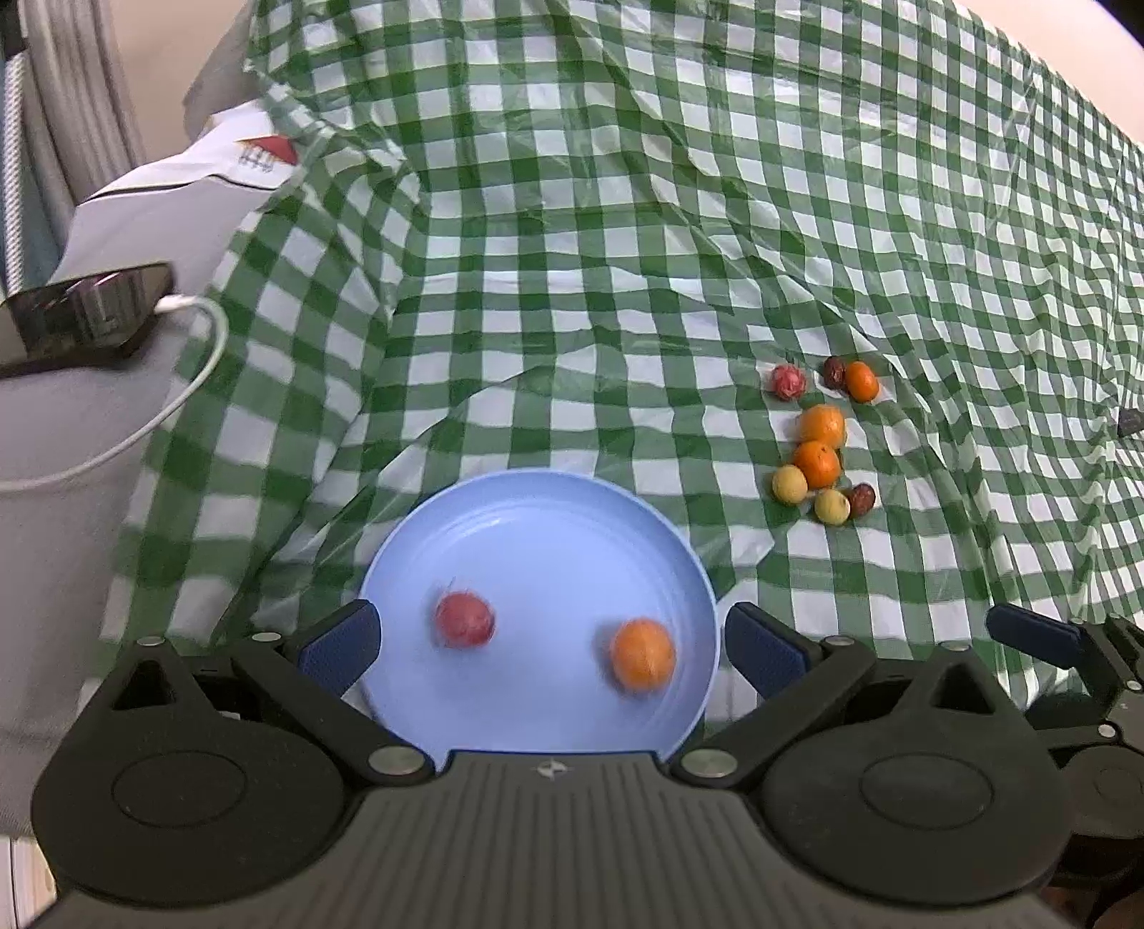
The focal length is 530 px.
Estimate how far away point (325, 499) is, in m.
0.317
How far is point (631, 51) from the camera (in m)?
0.417
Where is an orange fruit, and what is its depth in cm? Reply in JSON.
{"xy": [816, 459], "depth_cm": 35.9}
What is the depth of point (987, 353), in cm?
47.5
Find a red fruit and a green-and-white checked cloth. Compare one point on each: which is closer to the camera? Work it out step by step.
Red fruit: pixel (462, 617), depth ≈ 27.2 cm
Green-and-white checked cloth: pixel (554, 234), depth ≈ 50.9 cm
Compare the depths: 27.2 < 50.9
Closer: red fruit
